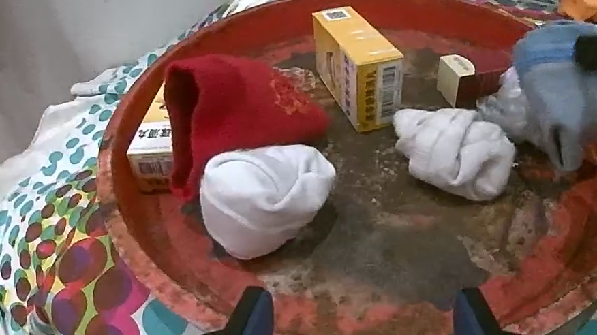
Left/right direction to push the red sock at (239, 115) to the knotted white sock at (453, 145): right.
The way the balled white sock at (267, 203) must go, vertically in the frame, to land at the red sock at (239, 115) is up.
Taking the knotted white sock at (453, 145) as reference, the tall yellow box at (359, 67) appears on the left side in the photo.
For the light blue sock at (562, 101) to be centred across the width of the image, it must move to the left.
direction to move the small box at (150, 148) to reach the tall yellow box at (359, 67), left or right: right
